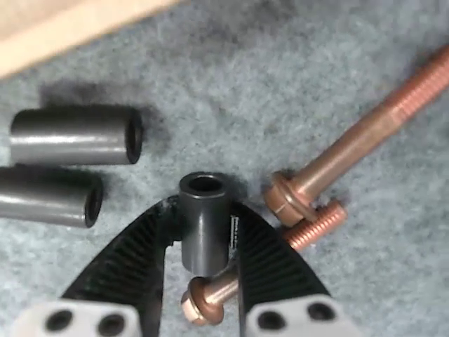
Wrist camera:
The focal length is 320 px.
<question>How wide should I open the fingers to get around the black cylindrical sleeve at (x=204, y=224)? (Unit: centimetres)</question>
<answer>around 1.5 cm</answer>
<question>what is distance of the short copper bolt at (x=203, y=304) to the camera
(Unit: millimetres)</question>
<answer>around 121 mm</answer>
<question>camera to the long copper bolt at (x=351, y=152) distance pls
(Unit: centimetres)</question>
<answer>around 9.2 cm</answer>
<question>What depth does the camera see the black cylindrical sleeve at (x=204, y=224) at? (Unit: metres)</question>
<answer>around 0.099 m</answer>
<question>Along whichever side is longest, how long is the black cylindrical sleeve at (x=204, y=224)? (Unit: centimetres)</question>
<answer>around 3.5 cm</answer>
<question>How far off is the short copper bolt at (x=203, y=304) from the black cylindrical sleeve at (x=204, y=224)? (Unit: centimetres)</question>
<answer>around 4.1 cm</answer>
